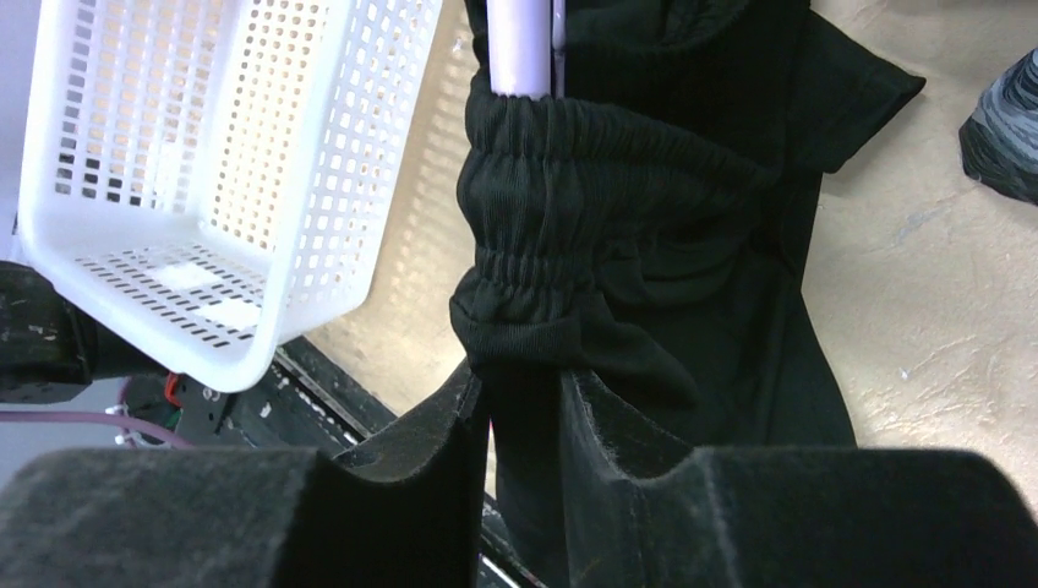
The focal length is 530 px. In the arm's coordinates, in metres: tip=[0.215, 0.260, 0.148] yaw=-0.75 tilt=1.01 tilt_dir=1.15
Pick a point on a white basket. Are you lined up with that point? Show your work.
White basket: at (222, 110)
Spot straight below the gripper: (650, 340)
Error right in the picture ≈ -0.331 m
Error up in the picture ≈ 0.177 m
Picture right, in the arm's axes = (cos(yaw), sin(yaw)) = (cos(-0.75), sin(-0.75)) = (0.732, -0.682)
Picture up, in the arm's axes = (-sin(yaw), cos(yaw)) = (0.682, 0.732)
Move = error right × picture right + error up × picture up = -0.331 × (0.732, -0.682) + 0.177 × (0.682, 0.732) = (-0.122, 0.355) m
Goal = tip + move = (0.215, 0.260) + (-0.122, 0.355) = (0.093, 0.615) m
Length of the move = √((-0.122)² + 0.355²) = 0.375 m
Lined up (within 0.02 m)? 0.375 ≥ 0.02, so no
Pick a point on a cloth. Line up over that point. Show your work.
Cloth: at (639, 183)
Spot straight below the gripper: (650, 340)
Error right in the picture ≈ 0.036 m, ignoring height (the point only appears left of the landing spot because of the viewpoint)
Error up in the picture ≈ 0.044 m
Picture right, in the arm's axes = (cos(yaw), sin(yaw)) = (cos(-0.75), sin(-0.75)) = (0.732, -0.682)
Picture up, in the arm's axes = (-sin(yaw), cos(yaw)) = (0.682, 0.732)
Move = error right × picture right + error up × picture up = 0.036 × (0.732, -0.682) + 0.044 × (0.682, 0.732) = (0.056, 0.008) m
Goal = tip + move = (0.215, 0.260) + (0.056, 0.008) = (0.271, 0.268) m
Length of the move = √(0.056² + 0.008²) = 0.057 m
Already lined up (within 0.02 m)? 0.057 ≥ 0.02, so no
